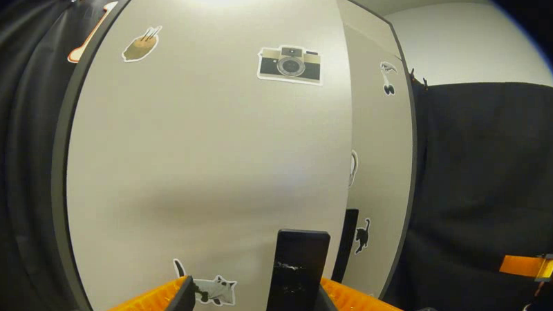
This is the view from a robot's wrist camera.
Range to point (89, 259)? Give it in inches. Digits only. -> 4.8
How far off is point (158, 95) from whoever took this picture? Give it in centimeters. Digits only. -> 14.9
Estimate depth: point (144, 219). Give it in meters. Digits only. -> 0.135
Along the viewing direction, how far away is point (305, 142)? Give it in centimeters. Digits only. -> 15.5
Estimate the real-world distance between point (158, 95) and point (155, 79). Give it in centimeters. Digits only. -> 1.8
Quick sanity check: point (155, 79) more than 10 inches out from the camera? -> No.
